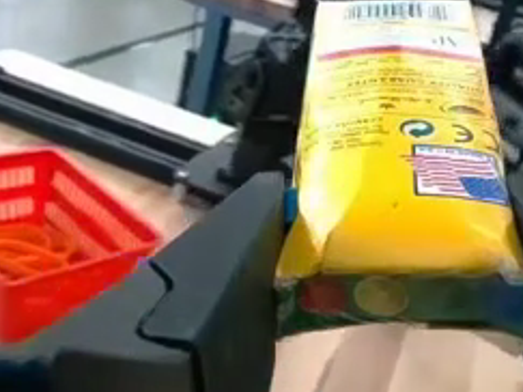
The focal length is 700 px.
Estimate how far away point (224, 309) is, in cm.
7.0
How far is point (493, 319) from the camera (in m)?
0.089
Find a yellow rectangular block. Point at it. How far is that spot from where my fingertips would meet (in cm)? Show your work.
Where the fingertips would meet: at (396, 220), depth ≈ 11.0 cm
Yellow rectangular block: at (397, 167), depth ≈ 9.9 cm
Ahead = object depth - fingertip depth = 9.9 - 11.0 = -1.1 cm
Right of the fingertips ≈ -0.1 cm
Down from the fingertips ≈ -0.9 cm
Total distance = √(ahead² + right² + down²) = √((-1.1)² + (-0.1)² + (-0.9)²) = 1.4 cm
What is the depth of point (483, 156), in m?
0.102
